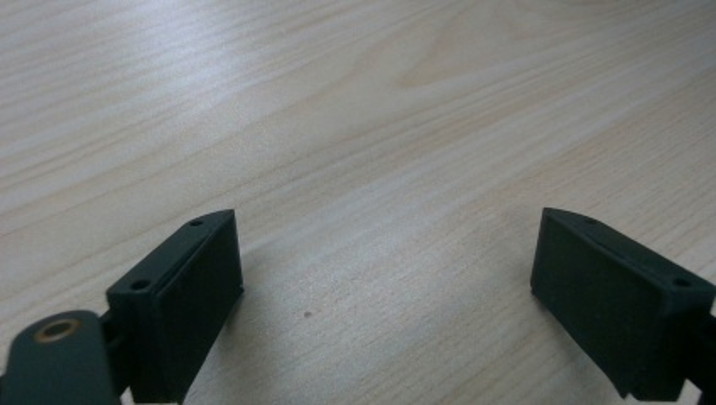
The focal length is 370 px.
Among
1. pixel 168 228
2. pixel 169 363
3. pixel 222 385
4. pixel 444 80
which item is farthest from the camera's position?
pixel 444 80

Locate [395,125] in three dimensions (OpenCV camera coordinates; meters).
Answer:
(0.013, -0.027, 0.131)

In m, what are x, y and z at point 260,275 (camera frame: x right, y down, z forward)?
(-0.027, 0.021, 0.104)

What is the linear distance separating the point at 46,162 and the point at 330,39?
11.2 centimetres

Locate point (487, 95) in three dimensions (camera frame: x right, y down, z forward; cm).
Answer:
(4.9, -4.1, 13.8)

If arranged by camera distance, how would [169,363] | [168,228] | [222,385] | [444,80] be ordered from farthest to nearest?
[444,80] → [168,228] → [222,385] → [169,363]

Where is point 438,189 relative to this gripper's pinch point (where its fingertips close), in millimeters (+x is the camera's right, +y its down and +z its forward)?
(16, -12, 4)

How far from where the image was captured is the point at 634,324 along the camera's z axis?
6.3 centimetres

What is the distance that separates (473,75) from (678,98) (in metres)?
0.077

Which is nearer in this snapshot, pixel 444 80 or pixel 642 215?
pixel 642 215

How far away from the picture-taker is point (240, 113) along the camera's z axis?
0.132 meters

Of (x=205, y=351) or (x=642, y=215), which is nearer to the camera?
(x=205, y=351)

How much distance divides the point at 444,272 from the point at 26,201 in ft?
0.429

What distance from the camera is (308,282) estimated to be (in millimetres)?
103

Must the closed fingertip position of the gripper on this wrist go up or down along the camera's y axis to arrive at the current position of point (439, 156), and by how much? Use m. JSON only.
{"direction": "up", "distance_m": 0.023}

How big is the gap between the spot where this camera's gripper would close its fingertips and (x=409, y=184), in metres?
0.016

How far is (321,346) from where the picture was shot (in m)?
0.094

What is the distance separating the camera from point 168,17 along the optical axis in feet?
0.520

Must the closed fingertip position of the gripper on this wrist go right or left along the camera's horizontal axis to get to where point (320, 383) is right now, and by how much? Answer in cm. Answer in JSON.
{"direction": "left", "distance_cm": 1.9}

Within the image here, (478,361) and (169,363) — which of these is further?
(478,361)

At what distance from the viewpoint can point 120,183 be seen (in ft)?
0.386

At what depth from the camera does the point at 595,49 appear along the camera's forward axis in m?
0.152

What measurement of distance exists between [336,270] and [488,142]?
6.9 cm

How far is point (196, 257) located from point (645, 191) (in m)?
0.134

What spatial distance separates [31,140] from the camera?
0.126 meters

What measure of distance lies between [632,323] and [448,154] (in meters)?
0.074

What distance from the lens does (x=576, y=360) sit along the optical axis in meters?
0.093
